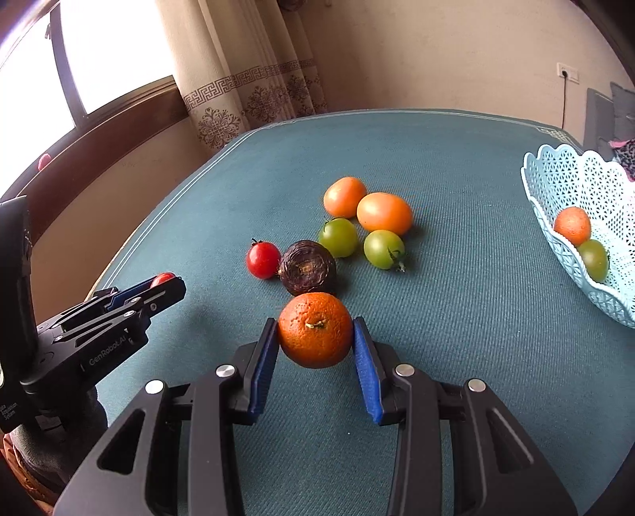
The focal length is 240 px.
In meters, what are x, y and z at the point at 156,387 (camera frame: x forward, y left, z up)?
(0.062, 0.053, -0.043)

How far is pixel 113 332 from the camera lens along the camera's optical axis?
8.8 centimetres

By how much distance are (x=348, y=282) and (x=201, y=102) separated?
0.692 meters

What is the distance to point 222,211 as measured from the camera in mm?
297

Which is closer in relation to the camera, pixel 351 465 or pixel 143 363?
pixel 351 465

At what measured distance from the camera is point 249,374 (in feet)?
0.257

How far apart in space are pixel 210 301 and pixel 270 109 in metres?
0.754

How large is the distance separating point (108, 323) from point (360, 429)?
14.8 cm

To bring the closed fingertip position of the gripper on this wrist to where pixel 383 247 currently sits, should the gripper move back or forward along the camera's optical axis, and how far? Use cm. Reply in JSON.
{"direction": "forward", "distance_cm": 3.0}

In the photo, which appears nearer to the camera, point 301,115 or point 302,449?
point 302,449

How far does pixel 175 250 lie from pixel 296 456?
263 mm

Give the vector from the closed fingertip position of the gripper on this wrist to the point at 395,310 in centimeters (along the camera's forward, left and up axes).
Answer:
(2.1, -5.1, 0.5)

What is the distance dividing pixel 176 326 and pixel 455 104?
1530mm

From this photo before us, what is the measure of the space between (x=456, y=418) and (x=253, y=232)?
23.2cm

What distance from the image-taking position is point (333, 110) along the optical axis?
1.304 m

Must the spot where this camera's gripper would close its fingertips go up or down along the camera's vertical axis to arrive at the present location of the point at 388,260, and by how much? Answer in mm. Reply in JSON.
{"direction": "up", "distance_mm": 37}

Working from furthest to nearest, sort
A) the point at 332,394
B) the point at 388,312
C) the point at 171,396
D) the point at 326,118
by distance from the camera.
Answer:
the point at 326,118, the point at 388,312, the point at 332,394, the point at 171,396

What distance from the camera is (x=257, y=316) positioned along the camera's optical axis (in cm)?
17.7

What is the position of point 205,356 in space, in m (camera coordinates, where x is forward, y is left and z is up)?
(0.163, 0.083, -0.072)

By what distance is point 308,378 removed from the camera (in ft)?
0.449

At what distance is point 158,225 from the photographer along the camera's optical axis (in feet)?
1.104

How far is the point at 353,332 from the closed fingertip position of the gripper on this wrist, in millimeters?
22

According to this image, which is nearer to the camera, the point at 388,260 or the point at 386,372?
the point at 386,372

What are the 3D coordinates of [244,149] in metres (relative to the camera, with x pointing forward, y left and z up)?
(0.445, 0.143, 0.229)

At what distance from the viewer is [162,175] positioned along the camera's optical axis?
22.11 inches

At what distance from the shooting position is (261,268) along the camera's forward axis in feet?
0.618

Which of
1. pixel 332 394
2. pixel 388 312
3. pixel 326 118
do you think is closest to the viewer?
pixel 332 394
